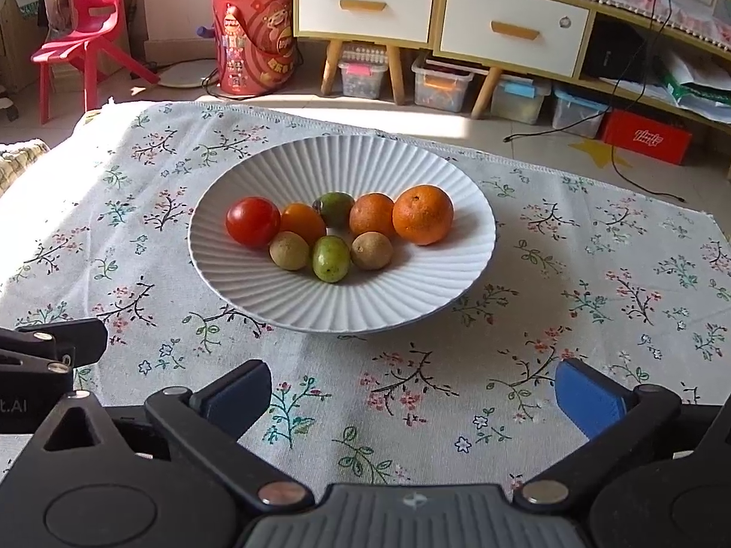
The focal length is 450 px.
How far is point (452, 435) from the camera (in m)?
0.235
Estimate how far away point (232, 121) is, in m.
0.435
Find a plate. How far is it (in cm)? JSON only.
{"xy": [357, 307], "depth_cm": 26.0}
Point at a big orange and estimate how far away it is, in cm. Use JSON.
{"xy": [423, 214], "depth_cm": 29.1}
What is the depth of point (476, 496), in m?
0.056
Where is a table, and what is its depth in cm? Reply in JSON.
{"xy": [625, 307], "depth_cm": 32.2}
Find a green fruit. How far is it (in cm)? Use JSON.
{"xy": [334, 207], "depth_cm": 32.1}
